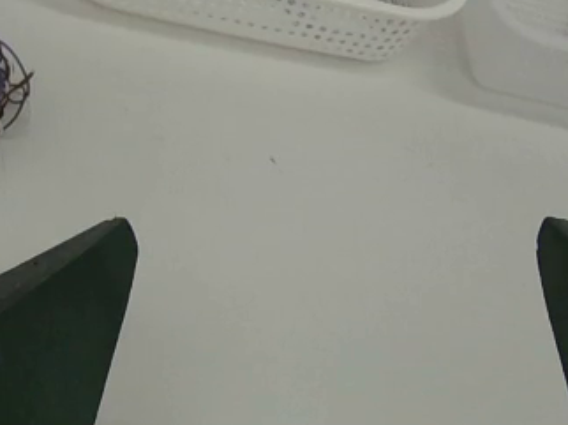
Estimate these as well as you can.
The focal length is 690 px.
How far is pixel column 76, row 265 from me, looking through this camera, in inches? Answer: 4.8 inches
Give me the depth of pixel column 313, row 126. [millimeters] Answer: 554 millimeters
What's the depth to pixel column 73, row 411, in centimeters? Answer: 12.2 centimeters
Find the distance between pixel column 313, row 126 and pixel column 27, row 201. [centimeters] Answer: 22.0 centimeters
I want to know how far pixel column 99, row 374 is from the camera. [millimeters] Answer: 134 millimeters
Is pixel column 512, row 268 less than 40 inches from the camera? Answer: yes
